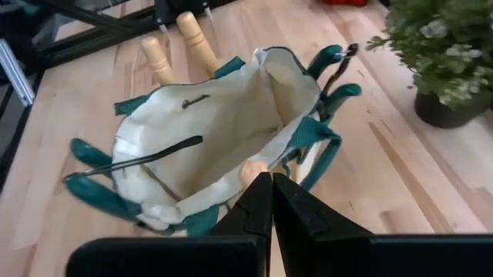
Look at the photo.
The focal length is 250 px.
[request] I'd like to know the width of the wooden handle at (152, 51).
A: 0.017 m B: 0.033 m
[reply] A
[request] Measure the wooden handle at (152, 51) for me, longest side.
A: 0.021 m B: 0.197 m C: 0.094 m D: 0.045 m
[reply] D
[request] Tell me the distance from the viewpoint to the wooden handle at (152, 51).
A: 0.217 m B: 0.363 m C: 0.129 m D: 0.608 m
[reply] A
